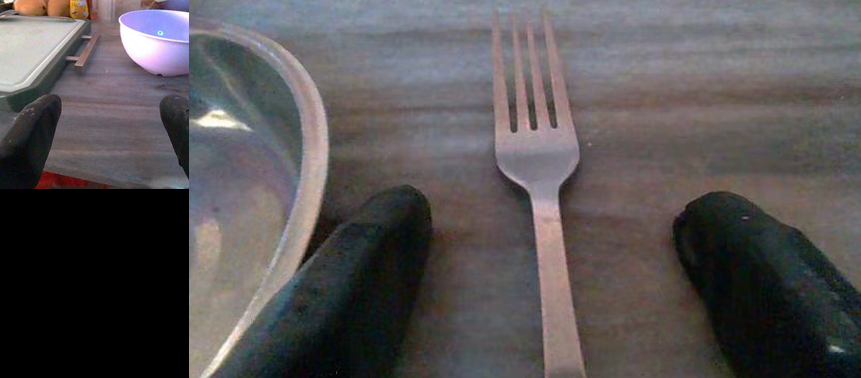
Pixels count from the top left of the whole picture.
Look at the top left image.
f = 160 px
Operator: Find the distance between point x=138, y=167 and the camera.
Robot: About 12.2 cm
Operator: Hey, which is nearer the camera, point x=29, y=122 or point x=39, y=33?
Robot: Point x=29, y=122
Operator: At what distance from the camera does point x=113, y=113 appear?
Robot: About 16.4 cm
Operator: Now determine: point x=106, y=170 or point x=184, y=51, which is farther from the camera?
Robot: Point x=184, y=51
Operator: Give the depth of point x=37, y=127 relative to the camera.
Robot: About 6.8 cm
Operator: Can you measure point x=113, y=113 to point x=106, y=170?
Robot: About 5.9 cm
